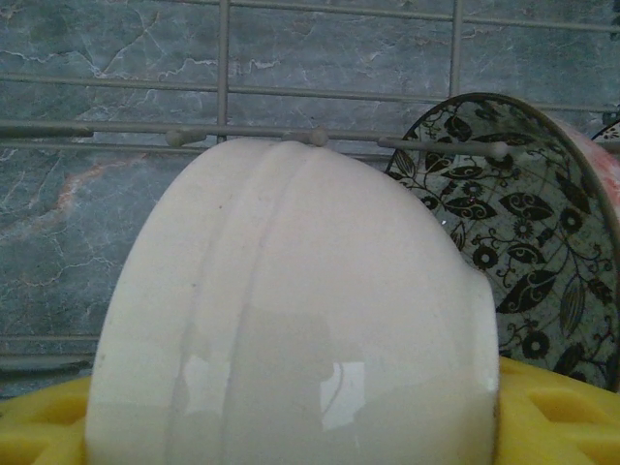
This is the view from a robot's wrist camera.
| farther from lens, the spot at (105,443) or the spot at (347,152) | the spot at (347,152) |
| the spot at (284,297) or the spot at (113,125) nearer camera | the spot at (284,297) |
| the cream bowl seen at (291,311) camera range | 61 mm |
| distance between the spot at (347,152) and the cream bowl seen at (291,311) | 163 mm |
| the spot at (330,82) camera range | 210 mm |
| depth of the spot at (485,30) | 217 mm |
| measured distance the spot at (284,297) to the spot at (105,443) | 34 mm |
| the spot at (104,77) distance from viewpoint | 199 mm |
